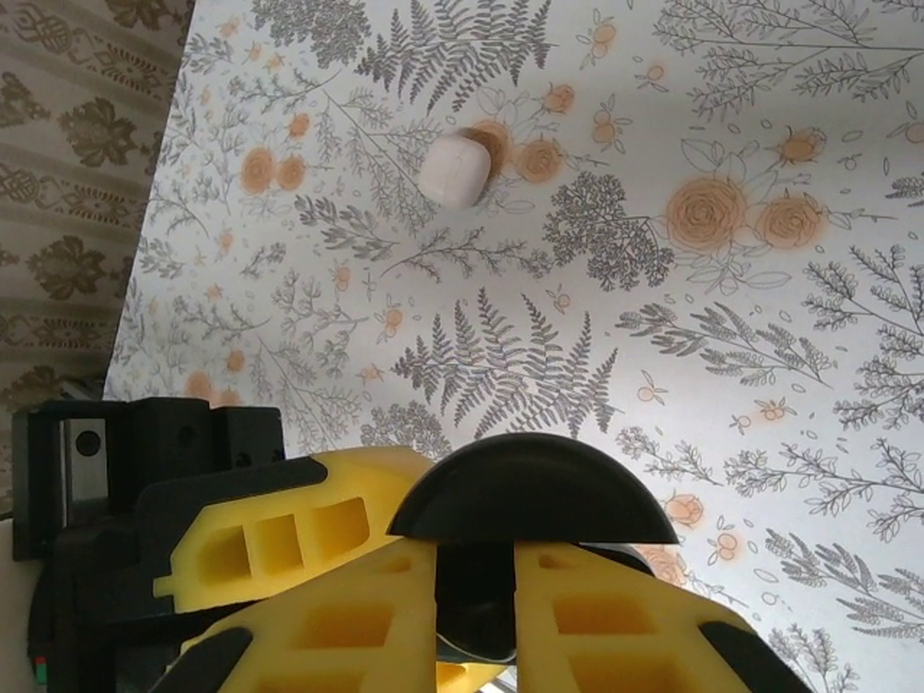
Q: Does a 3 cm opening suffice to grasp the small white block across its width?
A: No
